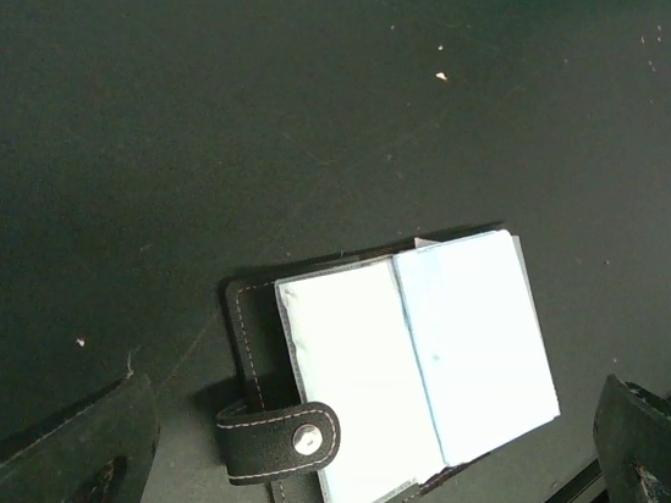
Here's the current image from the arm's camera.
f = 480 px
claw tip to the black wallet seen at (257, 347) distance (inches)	4
